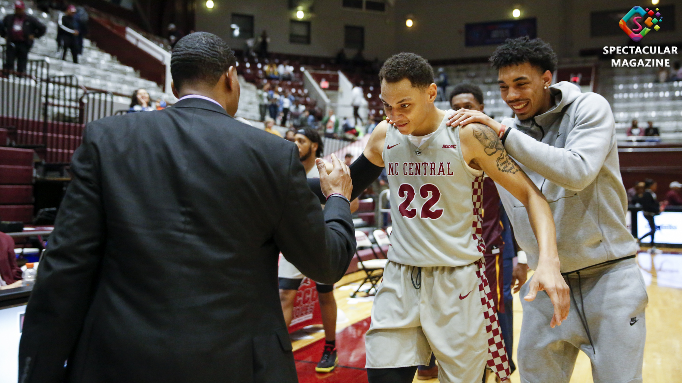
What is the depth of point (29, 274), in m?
3.768
